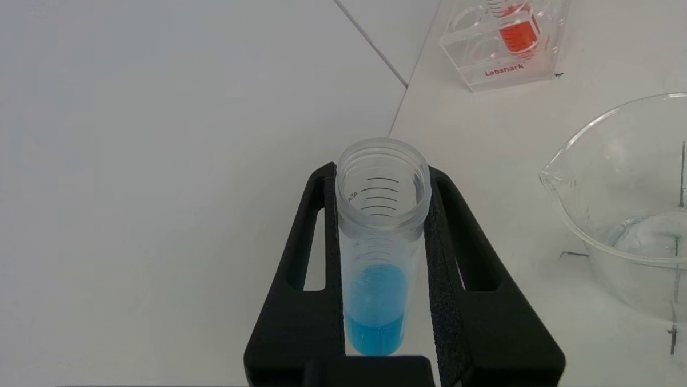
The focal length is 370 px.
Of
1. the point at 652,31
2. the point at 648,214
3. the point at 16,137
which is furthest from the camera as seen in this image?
the point at 652,31

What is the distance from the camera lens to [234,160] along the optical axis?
30.9 cm

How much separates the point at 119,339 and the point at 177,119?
0.527 feet

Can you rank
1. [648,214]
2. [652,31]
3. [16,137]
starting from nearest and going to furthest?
[16,137]
[648,214]
[652,31]

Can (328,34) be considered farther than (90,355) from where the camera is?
Yes

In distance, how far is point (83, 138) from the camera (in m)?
0.236

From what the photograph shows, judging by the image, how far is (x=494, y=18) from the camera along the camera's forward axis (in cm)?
29.8

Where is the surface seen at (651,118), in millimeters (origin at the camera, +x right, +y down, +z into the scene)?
(150, -36, 175)

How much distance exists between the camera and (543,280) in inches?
10.51

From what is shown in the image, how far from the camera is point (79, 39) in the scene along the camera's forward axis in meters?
0.232

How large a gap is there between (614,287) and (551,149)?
0.409 feet

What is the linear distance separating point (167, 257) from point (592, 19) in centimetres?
43.4

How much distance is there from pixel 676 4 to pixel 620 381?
0.981ft

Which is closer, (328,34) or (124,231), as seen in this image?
(124,231)

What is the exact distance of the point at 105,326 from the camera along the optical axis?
0.250 meters

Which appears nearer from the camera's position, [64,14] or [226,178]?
[64,14]

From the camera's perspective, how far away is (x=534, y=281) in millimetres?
272

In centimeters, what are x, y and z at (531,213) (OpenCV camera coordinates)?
(15.3, 1.6, 29.8)

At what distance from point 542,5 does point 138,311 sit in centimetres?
43.4

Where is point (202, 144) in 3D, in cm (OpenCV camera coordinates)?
(-11.1, -3.8, 28.9)

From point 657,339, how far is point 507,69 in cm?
23.9

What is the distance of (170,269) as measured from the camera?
0.911 feet

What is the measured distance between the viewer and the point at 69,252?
0.770 ft
